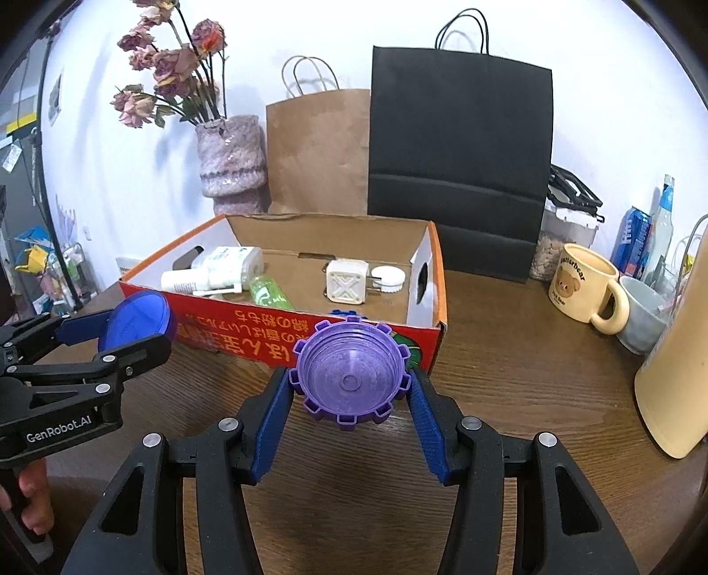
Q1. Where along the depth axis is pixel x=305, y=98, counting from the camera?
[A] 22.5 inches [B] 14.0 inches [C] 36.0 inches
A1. [B] 14.0 inches

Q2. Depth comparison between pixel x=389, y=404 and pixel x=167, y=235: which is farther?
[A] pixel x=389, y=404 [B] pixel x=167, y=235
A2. [B] pixel x=167, y=235

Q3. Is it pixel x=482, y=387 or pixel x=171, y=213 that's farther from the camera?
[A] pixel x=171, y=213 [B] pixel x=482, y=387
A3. [A] pixel x=171, y=213

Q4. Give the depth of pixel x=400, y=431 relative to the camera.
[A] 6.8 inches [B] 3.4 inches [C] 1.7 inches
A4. [A] 6.8 inches

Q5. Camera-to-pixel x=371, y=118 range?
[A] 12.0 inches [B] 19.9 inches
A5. [A] 12.0 inches

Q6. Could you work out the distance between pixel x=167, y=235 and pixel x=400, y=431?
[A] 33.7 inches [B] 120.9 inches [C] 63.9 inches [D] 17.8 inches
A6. [A] 33.7 inches

